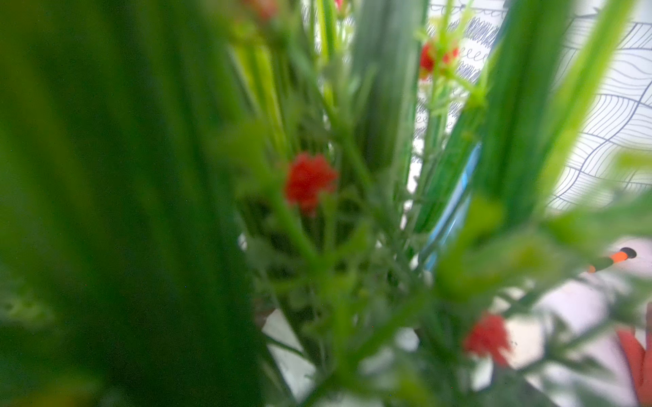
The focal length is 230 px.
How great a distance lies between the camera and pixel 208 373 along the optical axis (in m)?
0.06

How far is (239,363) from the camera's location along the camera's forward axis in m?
0.06

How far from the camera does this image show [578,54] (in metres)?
0.06

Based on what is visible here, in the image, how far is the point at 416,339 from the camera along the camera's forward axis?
72 millimetres

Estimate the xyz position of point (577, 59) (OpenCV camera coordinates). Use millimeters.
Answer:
(63, -32, 56)

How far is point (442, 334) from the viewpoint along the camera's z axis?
2.57 inches

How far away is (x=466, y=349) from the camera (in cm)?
6.1

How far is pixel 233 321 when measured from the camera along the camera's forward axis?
0.06 m

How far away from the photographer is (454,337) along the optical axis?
0.06 m

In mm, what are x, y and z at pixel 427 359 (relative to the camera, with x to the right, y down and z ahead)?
(32, 45, 70)

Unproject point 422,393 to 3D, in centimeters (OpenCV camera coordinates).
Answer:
(2.6, 4.7, 5.9)

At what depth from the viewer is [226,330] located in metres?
0.06
